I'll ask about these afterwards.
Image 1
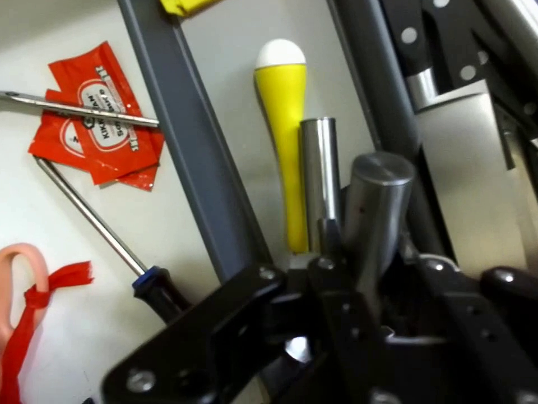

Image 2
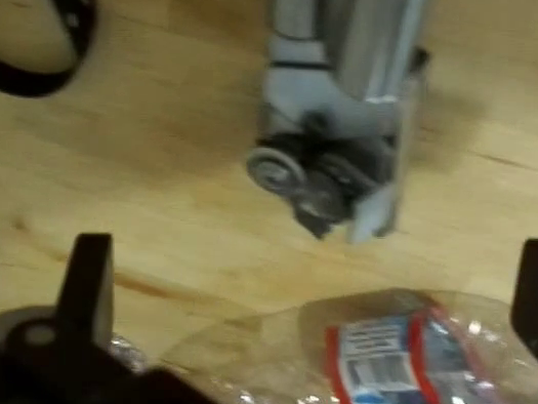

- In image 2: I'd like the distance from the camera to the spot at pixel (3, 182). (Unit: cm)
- 31.6 cm
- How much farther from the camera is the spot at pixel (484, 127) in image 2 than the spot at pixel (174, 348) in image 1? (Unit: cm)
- 14.3 cm
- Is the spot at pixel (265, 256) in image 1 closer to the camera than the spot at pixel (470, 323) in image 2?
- Yes
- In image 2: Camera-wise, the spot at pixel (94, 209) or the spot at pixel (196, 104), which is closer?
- The spot at pixel (196, 104)
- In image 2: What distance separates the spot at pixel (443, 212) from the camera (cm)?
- 26.5 cm
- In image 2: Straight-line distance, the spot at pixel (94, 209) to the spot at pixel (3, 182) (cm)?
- 4.3 cm
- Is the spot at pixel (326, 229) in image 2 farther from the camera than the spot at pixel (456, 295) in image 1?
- Yes
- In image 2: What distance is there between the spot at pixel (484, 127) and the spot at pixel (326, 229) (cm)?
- 5.7 cm
